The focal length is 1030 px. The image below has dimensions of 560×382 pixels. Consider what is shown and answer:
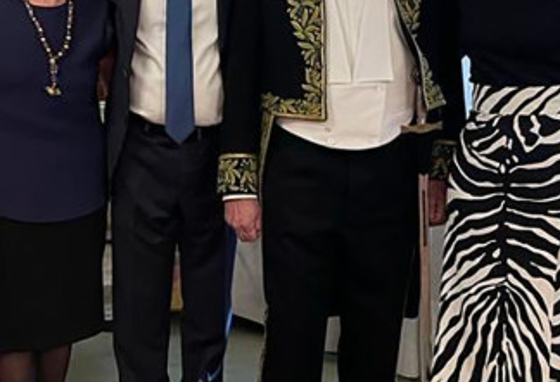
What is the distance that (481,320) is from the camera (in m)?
2.12

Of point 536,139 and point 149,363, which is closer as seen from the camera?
point 536,139

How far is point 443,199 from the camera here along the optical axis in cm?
224

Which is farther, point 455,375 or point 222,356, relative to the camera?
point 222,356

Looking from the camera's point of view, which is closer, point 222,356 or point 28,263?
point 28,263

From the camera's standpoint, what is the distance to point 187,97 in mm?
2271

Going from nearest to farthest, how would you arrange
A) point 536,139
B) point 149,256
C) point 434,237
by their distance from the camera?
point 536,139, point 149,256, point 434,237

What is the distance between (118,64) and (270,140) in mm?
407

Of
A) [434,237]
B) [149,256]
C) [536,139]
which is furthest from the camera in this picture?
[434,237]

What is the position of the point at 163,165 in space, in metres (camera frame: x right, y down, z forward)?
(-0.26, -0.06, 2.31)

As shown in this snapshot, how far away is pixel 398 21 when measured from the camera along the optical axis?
6.85ft

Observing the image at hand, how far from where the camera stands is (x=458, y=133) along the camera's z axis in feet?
7.23

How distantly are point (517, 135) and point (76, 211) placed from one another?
0.92 metres

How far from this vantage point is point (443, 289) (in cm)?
217

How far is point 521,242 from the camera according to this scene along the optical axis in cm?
206

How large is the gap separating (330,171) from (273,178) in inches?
5.2

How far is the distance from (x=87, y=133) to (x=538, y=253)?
0.96 metres

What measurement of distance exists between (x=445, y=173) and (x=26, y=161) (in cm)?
88

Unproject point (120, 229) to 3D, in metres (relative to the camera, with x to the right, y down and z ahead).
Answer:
(-0.37, 0.09, 2.38)

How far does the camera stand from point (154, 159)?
2307mm

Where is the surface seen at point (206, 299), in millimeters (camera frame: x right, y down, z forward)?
(-177, 260, 2485)

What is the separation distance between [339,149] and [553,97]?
423 mm

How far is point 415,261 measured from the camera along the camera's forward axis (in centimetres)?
223
